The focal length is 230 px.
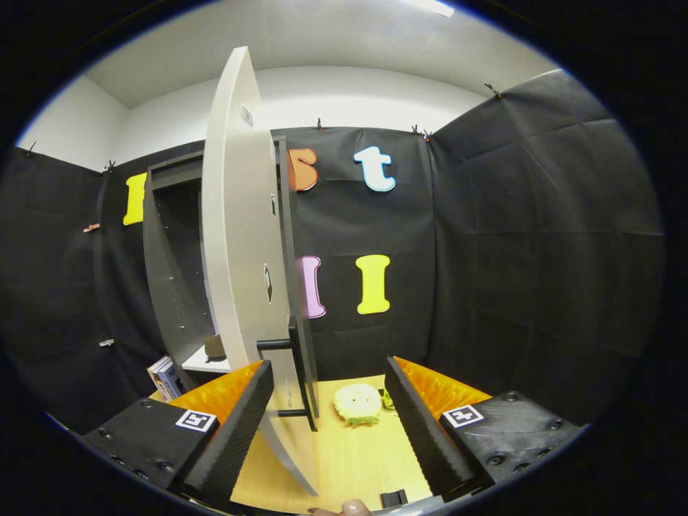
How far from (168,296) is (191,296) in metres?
0.128

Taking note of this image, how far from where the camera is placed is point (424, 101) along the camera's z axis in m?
1.111

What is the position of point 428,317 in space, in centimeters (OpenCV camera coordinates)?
(43.4, 34.1, 110.0)

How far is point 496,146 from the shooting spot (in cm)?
65.9

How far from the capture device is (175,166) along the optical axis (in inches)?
18.69

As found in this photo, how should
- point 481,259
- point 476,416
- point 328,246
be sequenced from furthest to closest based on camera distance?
point 328,246, point 481,259, point 476,416

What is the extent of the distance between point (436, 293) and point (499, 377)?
56.4cm

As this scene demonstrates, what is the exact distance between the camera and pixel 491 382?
0.675 metres

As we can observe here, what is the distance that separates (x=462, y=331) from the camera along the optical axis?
2.951 ft

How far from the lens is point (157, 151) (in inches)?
33.64

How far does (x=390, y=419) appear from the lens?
585mm

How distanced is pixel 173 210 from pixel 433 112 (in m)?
1.490

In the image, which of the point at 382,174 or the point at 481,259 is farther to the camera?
the point at 382,174

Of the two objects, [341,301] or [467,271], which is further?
[341,301]

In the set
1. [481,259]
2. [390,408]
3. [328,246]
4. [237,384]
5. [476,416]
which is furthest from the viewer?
[328,246]

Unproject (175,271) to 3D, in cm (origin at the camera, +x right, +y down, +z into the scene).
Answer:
(-48.8, 4.2, 55.5)

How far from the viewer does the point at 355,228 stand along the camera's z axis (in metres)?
1.051

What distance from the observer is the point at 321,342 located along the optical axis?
1.036m

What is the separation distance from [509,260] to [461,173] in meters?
0.473

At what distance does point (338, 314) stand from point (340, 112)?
3.963 ft

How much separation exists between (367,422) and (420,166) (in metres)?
1.286

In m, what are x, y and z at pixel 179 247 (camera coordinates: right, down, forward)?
(-0.501, -0.043, 0.593)

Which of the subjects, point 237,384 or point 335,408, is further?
point 335,408
